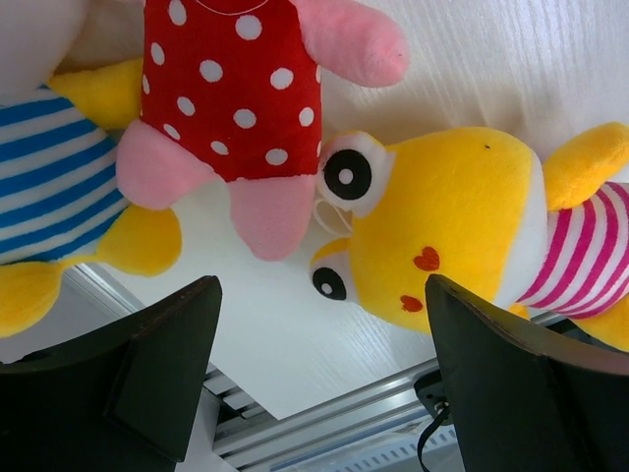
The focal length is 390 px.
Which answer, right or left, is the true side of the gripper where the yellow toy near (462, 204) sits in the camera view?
right
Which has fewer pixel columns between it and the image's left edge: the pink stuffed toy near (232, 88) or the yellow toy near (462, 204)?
the pink stuffed toy
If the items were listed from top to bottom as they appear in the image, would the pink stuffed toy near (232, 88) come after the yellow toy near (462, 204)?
no
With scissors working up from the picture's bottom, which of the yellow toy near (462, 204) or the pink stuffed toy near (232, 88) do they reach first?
the yellow toy
